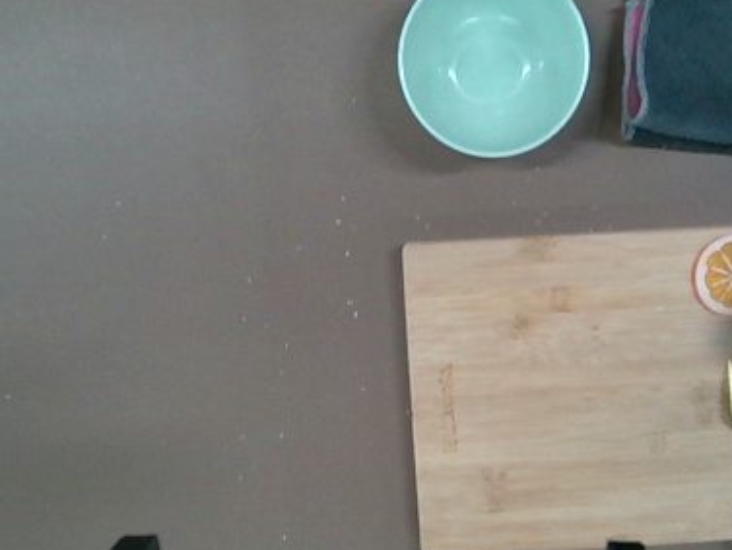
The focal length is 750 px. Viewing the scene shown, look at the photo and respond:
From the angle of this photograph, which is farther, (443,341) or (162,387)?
(162,387)

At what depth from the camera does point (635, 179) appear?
0.522 meters

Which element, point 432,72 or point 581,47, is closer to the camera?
point 581,47

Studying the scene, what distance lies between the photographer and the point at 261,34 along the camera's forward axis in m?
0.532

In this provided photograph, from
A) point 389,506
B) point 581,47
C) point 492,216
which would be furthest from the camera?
point 389,506

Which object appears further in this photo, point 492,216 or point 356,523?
point 356,523

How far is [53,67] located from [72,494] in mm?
318

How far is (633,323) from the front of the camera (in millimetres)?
524

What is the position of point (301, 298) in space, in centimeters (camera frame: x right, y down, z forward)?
(-4.6, 1.7, 55.7)

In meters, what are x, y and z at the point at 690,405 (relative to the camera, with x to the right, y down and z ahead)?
(0.238, 0.096, 0.530)

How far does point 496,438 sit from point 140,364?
0.885 ft

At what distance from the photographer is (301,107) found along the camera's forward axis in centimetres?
53.7

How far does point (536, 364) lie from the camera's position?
535 millimetres

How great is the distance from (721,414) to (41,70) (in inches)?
21.52

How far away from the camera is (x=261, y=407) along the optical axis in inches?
22.56

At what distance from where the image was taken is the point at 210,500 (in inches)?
23.14

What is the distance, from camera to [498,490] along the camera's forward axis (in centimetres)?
55.3

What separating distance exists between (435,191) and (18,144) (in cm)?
29.9

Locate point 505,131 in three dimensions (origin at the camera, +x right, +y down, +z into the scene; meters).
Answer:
(0.094, -0.096, 0.497)

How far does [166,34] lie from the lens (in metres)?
0.538

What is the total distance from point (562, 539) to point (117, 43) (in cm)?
48.3

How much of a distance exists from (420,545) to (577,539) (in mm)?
121

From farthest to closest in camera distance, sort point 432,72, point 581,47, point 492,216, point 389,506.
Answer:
point 389,506 → point 492,216 → point 432,72 → point 581,47
